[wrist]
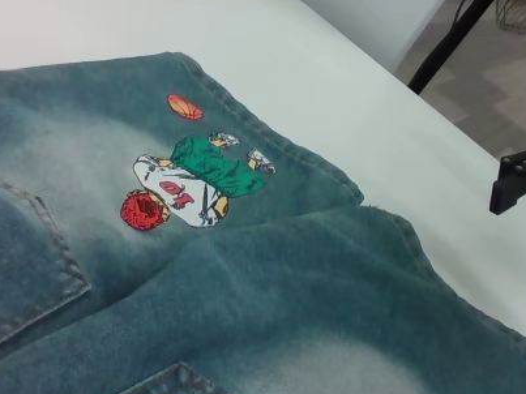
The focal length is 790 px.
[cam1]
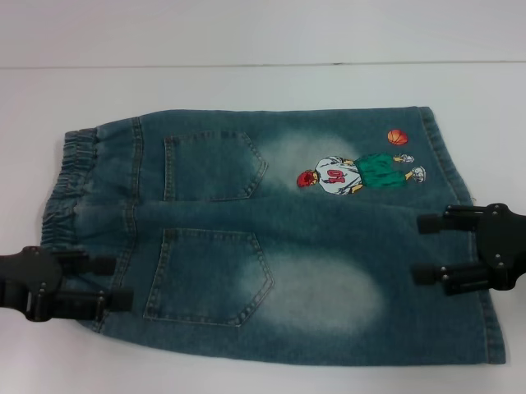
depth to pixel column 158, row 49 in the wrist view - 618 mm.
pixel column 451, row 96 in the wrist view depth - 3005 mm.
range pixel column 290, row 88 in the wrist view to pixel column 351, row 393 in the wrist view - 359 mm.
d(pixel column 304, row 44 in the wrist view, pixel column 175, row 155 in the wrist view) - 355 mm.
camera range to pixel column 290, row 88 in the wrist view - 697 mm.
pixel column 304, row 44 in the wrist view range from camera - 805 mm.
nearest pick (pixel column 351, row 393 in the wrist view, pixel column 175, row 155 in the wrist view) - Pixel column 351, row 393 in the wrist view.
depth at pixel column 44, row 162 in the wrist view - 410 mm.
